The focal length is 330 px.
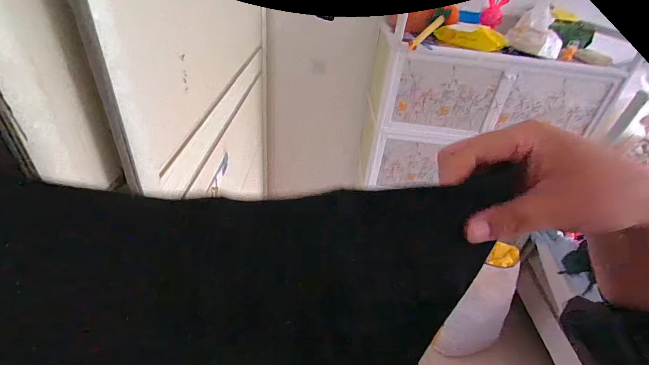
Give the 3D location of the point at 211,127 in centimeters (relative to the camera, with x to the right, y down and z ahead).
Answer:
(-25.7, -12.4, 74.1)

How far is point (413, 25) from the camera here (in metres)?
1.052

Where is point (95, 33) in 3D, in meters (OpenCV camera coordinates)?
(-0.246, -0.160, 0.349)

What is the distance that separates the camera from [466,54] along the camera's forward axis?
972 mm

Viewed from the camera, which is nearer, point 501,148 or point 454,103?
point 501,148

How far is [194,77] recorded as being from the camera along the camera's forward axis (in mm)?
616

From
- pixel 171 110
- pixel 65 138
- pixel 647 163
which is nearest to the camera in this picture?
pixel 65 138

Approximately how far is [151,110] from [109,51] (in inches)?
4.42

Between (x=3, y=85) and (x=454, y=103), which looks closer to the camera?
(x=3, y=85)

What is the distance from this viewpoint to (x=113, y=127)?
406 millimetres

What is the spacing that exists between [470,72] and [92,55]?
988mm

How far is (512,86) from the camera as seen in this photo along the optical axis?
1014mm

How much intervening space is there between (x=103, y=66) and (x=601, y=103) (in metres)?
1.317

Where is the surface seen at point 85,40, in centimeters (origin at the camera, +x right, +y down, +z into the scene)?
(-25.8, -15.3, 35.1)

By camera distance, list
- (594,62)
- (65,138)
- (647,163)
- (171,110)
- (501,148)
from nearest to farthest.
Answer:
(501,148) < (65,138) < (171,110) < (594,62) < (647,163)

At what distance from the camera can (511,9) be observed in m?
1.127

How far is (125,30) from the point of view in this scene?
390 millimetres

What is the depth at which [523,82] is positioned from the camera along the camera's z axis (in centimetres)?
101.0

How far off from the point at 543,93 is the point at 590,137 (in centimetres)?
28.4

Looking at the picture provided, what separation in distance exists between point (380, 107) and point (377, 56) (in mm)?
310

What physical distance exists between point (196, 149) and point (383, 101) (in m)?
0.667

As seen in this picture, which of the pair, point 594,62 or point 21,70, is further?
point 594,62

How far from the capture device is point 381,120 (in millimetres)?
1131
